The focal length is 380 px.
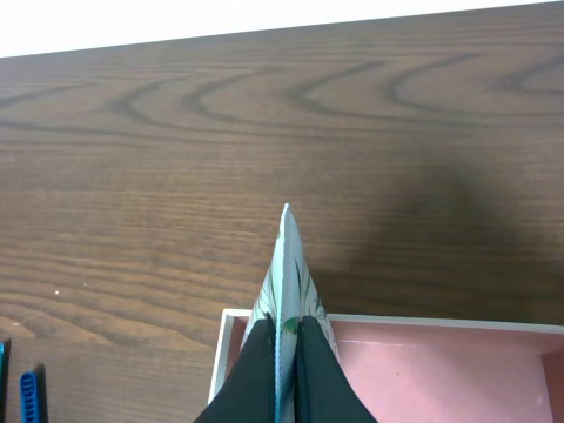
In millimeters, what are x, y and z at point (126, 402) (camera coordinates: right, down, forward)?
(-116, 143, 285)

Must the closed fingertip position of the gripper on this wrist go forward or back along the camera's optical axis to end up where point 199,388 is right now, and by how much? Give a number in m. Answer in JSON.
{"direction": "forward", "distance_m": 0.185}

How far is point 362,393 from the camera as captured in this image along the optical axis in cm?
25.6

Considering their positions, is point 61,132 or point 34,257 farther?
point 61,132

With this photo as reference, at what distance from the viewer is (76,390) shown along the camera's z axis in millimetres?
297

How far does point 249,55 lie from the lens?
0.420 meters

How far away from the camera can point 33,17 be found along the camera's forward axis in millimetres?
453

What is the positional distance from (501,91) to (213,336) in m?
0.326

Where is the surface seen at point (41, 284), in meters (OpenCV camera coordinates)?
(-0.217, 0.066, 0.345)

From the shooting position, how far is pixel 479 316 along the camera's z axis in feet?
0.863

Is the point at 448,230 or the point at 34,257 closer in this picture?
the point at 448,230

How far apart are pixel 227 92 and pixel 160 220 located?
154mm

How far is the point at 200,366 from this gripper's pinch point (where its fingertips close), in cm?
21.7

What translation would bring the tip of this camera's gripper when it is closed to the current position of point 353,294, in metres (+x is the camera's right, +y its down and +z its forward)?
(0.053, 0.028, 0.192)

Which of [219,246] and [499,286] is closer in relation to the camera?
[499,286]

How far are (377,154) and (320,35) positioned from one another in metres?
0.166

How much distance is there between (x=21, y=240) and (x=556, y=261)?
0.461 m

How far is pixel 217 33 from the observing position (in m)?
0.445

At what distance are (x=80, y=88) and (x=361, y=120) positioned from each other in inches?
13.14

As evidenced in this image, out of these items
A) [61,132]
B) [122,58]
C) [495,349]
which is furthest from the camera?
[122,58]

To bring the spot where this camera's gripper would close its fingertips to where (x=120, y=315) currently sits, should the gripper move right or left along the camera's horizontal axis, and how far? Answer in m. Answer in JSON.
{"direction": "left", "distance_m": 0.135}

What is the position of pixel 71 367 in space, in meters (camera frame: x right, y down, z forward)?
(-0.169, 0.125, 0.306)

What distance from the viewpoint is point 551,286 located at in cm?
26.2

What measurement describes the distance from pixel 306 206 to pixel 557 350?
19.7 centimetres

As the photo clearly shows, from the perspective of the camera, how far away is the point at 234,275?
1.024ft

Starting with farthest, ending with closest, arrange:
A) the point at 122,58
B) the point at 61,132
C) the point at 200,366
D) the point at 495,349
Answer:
the point at 122,58, the point at 61,132, the point at 200,366, the point at 495,349

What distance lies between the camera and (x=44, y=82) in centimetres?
47.0
